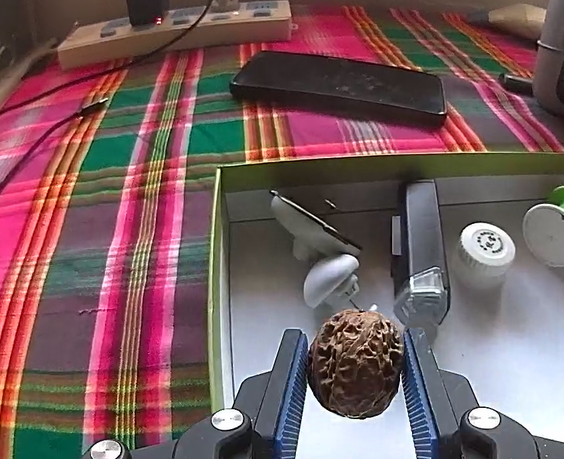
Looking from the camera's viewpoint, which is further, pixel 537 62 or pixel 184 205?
pixel 537 62

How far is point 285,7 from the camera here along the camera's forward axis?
0.388 m

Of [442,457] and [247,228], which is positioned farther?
[247,228]

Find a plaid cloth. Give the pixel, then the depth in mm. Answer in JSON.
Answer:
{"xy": [87, 250], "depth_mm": 198}

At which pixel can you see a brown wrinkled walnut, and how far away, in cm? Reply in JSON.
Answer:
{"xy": [355, 363], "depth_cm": 10.2}

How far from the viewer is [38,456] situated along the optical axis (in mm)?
125

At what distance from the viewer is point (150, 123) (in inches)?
10.94

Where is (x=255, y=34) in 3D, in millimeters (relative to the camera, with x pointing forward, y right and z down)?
(374, -32, -192)

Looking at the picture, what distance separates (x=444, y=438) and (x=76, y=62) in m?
0.452

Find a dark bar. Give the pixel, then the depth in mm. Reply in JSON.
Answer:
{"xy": [421, 250], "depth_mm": 153}

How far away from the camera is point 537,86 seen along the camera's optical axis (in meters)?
0.279

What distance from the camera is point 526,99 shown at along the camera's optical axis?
30.2cm

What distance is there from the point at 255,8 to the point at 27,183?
0.286 m

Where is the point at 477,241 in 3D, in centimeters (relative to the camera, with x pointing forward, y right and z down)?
(16.5, 8.5, 0.5)

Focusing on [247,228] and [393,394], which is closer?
[393,394]

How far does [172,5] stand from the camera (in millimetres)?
479

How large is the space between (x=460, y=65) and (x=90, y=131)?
0.336 meters

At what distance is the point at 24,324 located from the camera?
0.551 feet

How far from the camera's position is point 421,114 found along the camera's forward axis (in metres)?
0.262

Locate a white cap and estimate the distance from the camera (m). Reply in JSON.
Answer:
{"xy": [486, 246], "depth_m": 0.163}

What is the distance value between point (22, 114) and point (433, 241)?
0.358 meters

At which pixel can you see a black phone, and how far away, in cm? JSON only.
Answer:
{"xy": [338, 86], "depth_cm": 28.3}
